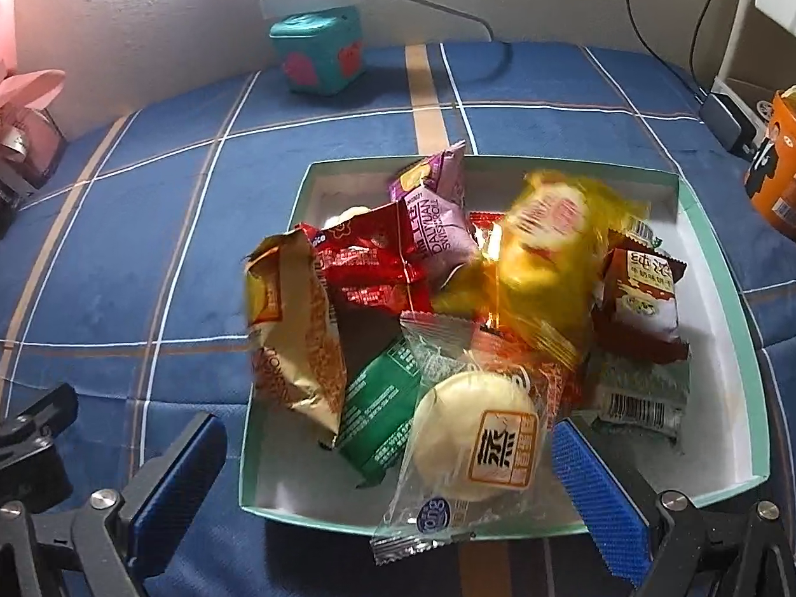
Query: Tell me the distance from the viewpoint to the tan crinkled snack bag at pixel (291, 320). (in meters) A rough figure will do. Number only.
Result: 0.17
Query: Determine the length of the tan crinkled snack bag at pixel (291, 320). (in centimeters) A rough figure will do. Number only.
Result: 8
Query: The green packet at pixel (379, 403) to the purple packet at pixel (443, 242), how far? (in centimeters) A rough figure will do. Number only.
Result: 9
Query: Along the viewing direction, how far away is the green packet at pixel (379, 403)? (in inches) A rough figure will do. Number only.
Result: 7
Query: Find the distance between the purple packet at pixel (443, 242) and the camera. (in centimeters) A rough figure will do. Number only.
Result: 20
